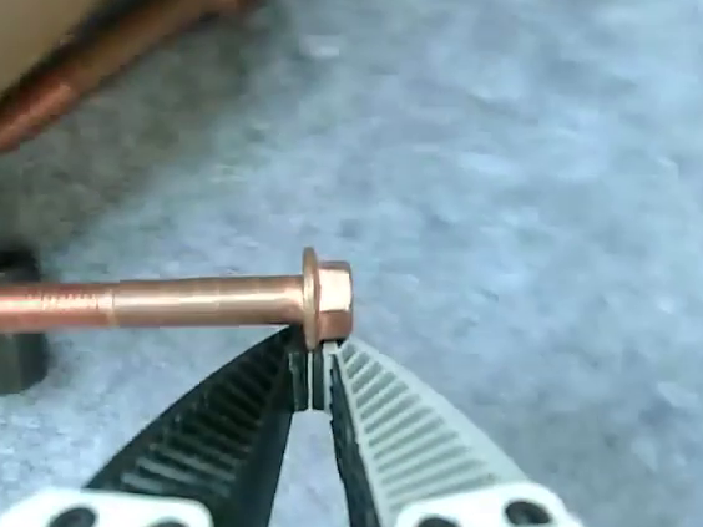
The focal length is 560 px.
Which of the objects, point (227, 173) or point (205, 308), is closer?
point (205, 308)

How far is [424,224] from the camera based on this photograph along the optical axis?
0.457ft

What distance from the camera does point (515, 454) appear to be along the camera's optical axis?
0.161m

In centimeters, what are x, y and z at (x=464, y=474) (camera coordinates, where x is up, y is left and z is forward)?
(-3.1, -1.7, 8.4)

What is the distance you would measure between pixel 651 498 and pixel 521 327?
0.224ft

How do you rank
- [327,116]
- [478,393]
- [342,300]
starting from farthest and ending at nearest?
[478,393] → [327,116] → [342,300]

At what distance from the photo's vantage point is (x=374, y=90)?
12.8 cm

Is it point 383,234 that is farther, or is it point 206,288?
point 383,234

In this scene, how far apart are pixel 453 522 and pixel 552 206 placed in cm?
8.7

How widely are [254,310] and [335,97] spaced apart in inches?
2.09

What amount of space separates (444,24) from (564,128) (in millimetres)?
37

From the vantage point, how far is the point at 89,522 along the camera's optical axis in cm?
7.3

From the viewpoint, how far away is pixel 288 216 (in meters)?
0.139

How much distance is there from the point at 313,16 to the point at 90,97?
2.19 inches

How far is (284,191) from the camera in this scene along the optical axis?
5.40 inches

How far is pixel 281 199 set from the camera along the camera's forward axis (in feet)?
0.452

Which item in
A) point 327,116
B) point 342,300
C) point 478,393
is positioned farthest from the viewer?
point 478,393

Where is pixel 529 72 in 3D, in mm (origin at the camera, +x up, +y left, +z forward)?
(43, -40, 127)

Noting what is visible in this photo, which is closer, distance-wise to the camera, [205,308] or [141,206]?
[205,308]

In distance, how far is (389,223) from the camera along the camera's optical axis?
5.49 inches

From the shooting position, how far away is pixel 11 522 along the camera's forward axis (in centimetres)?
7.0

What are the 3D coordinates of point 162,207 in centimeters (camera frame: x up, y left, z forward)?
(1.4, 4.7, 13.9)

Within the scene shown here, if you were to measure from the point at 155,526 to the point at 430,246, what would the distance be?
0.091 m
